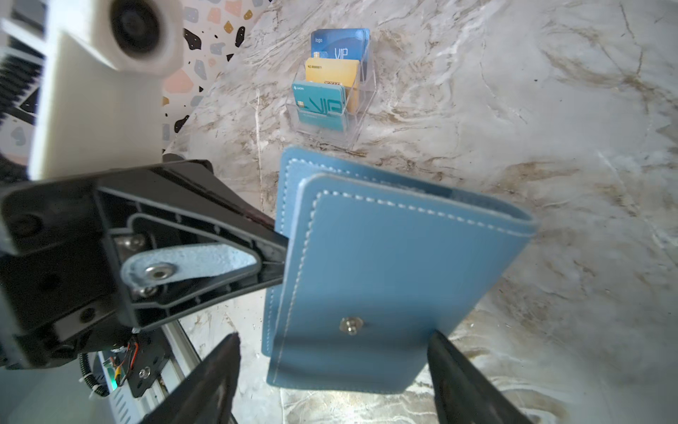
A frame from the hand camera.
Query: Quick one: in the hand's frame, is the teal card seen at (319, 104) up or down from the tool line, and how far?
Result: up 63 millimetres
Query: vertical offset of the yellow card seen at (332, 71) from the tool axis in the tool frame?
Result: up 101 millimetres
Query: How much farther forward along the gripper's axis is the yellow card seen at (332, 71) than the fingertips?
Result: 297 millimetres
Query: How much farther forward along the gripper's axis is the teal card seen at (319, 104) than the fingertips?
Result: 297 millimetres
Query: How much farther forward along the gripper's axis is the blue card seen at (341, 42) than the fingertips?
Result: 312 millimetres
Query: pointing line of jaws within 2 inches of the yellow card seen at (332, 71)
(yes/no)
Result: no
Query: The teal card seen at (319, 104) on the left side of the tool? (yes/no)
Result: yes
